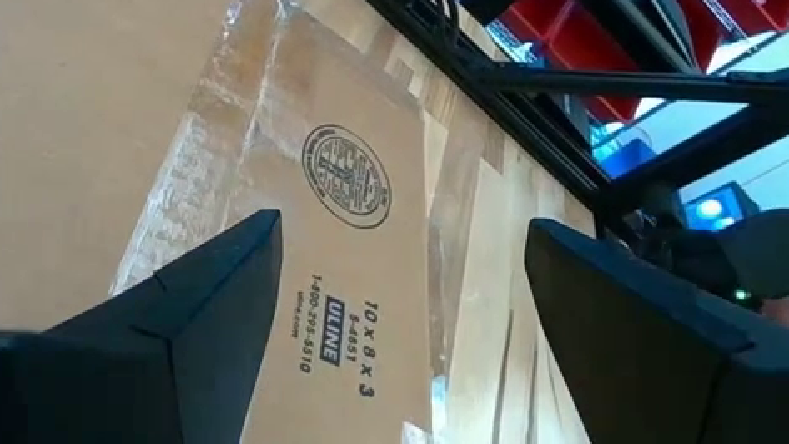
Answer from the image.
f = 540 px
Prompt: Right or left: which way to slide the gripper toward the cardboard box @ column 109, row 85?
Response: left

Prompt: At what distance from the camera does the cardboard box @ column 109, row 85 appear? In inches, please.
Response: 7.5

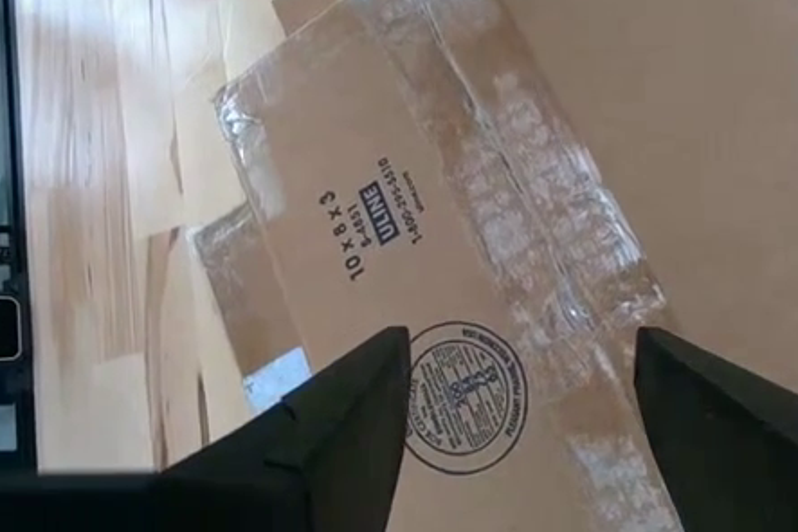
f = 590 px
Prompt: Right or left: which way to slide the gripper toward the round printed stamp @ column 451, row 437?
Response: left

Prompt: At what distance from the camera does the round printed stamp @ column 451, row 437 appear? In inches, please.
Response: 7.9

